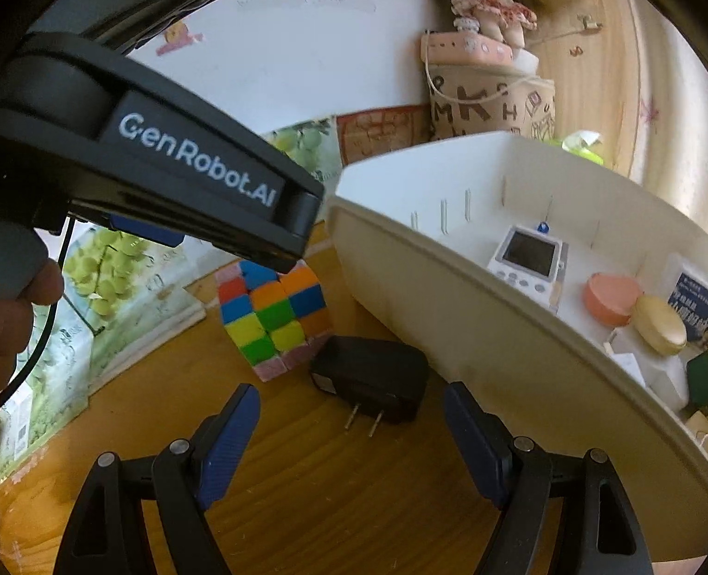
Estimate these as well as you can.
(1) Could you estimate how far the spot at pixel x=318, y=454 is from the camera? Tell me briefly.
Solution: 12.9 centimetres.
(2) Is the cube nearer than 20 centimetres to the camera or not? (yes/no)
Solution: Yes
(3) Where in the image do you see the black plug adapter, and how far from the camera (in centimetres)?
Solution: x=372, y=379, 13.3 centimetres
(4) Has the spot at pixel x=556, y=285 got more than 8 centimetres of space between it and the camera? (yes/no)
Solution: Yes
